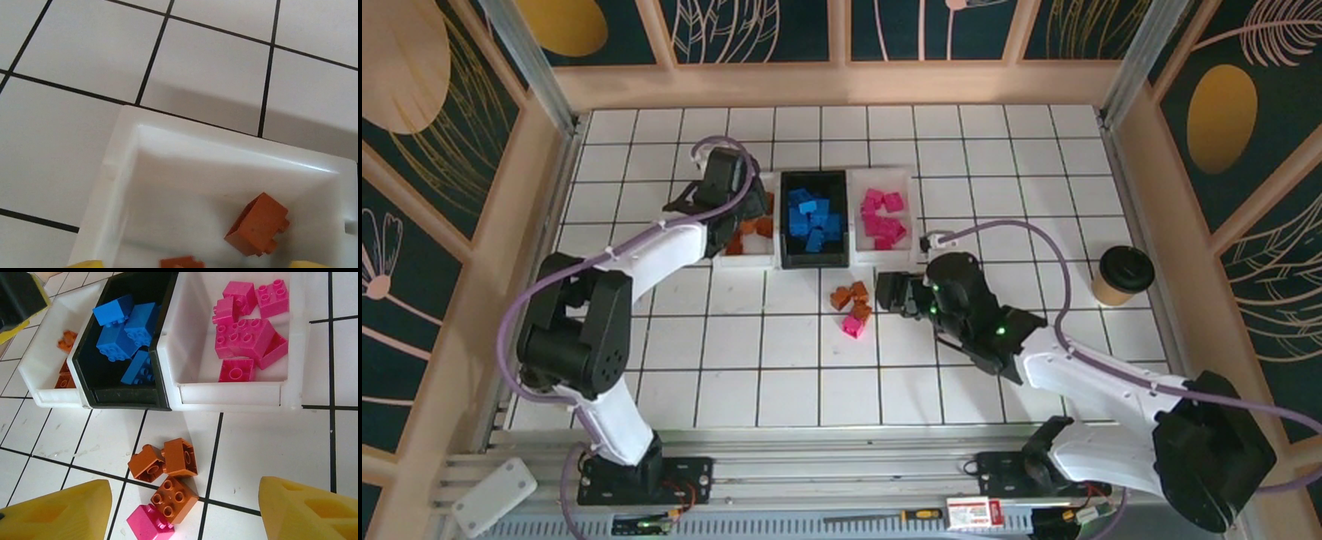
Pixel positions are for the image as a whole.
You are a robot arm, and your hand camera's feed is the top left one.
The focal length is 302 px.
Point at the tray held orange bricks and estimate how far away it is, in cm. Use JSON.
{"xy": [257, 224], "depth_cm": 17.8}
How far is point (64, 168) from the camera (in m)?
0.207
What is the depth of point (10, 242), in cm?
18.6
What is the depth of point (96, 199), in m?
0.125
